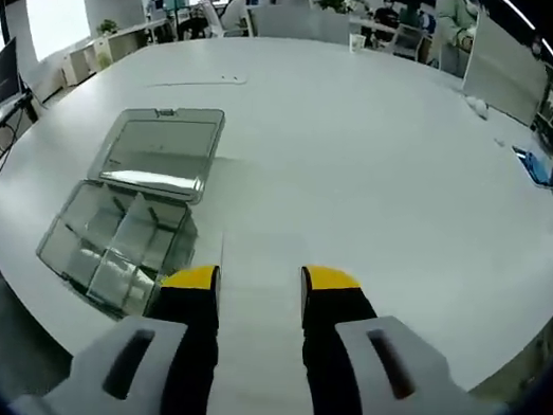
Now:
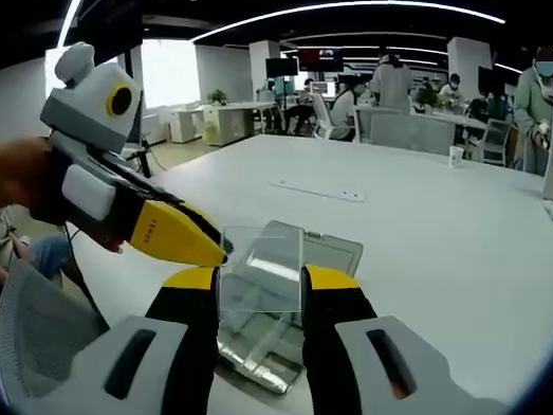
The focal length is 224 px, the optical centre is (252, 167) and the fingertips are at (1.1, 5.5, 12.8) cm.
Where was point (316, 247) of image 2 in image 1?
[170, 125]
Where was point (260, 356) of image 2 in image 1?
[129, 273]
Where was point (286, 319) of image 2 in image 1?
[153, 220]
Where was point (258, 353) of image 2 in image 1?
[124, 270]
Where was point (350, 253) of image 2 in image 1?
[211, 124]
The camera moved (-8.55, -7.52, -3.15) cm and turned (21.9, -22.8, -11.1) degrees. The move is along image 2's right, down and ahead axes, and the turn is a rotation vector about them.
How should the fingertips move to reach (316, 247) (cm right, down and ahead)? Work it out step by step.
Match in image 1: (170, 125)
Lens distortion: too large to triangulate
Depth by eye ≈ 31.2 cm
Right of the camera ≈ 9.6 cm
Down from the camera ≈ 11.9 cm
From the fingertips = (right, down, depth) − fingertips = (9.6, 11.9, 31.2) − (1.1, 5.5, 12.8) = (8.5, 6.4, 18.4) cm
Would the fingertips close on that exact spot? no
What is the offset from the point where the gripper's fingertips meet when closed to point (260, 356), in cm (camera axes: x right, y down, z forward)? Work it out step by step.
Match in image 1: (129, 273)
Lens distortion: too large to triangulate
Depth by eye ≈ 19.6 cm
Right of the camera ≈ 0.9 cm
Down from the camera ≈ 22.5 cm
From the fingertips = (right, down, depth) − fingertips = (0.9, 22.5, 19.6) − (1.1, 5.5, 12.8) = (-0.2, 17.0, 6.8) cm
Would the fingertips close on that exact spot? no
